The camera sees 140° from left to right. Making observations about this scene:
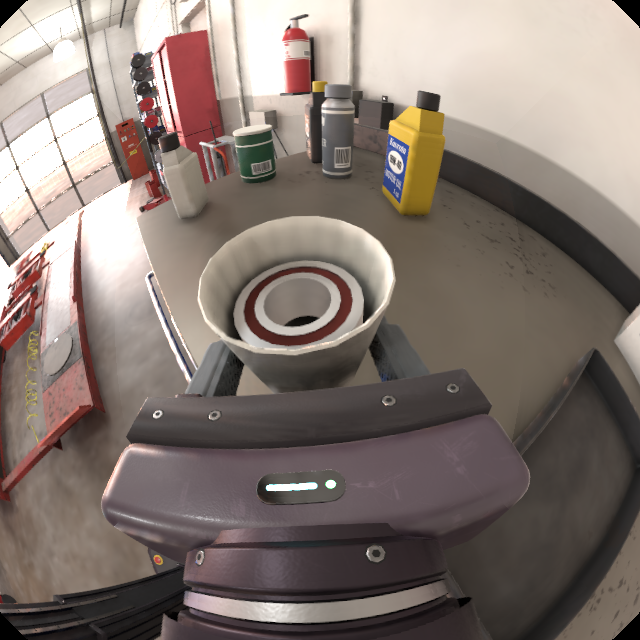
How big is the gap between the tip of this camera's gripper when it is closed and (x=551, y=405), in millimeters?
246

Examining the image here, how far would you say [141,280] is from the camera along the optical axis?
2001mm

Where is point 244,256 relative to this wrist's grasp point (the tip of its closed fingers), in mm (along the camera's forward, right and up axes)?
(-32, -30, 36)

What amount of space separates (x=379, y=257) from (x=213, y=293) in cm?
7.8

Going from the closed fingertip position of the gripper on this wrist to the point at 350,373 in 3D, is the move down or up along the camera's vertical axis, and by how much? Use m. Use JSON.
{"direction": "down", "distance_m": 0.023}

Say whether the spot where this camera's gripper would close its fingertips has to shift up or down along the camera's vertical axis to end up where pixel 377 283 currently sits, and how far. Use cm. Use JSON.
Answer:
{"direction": "up", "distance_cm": 2.0}

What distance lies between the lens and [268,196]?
0.450 metres

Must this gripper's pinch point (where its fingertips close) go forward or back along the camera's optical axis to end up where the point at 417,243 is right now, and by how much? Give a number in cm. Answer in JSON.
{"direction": "forward", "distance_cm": 18.8}

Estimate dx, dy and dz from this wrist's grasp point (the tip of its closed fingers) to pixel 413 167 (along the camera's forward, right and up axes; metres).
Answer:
(0.161, 0.148, 0.228)

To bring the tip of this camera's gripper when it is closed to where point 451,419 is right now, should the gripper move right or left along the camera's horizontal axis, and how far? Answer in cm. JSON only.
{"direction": "right", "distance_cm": 4.5}

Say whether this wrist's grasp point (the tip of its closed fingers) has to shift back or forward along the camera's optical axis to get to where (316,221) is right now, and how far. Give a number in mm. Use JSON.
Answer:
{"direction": "back", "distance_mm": 32}

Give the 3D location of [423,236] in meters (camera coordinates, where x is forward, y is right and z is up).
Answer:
(0.363, 0.158, 0.127)

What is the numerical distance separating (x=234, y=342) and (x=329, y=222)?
0.264ft

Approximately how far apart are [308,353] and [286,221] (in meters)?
0.081

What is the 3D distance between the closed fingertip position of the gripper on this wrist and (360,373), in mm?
95

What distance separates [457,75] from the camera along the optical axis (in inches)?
16.35

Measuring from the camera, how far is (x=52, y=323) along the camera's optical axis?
1467mm

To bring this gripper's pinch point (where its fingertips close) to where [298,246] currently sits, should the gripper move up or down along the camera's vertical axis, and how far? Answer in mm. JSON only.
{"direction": "up", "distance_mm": 44}

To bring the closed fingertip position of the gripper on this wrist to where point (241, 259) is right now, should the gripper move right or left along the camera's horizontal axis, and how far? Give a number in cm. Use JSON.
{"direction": "left", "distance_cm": 3.1}

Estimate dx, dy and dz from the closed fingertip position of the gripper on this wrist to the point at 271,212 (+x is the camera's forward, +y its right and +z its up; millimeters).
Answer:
(246, -72, 184)
